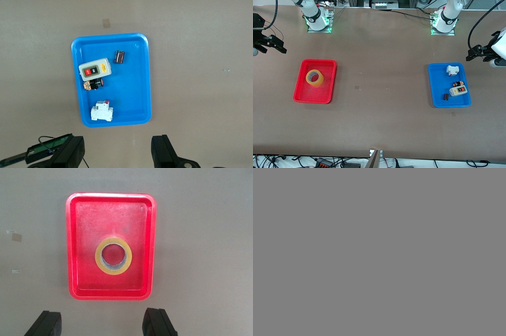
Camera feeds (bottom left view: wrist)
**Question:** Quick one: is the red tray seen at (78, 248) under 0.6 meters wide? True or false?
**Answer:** True.

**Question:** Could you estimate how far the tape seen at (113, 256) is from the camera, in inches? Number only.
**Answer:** 24.0

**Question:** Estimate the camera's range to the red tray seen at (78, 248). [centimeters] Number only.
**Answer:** 60.3

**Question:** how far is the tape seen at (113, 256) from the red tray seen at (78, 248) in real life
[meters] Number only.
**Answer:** 0.117

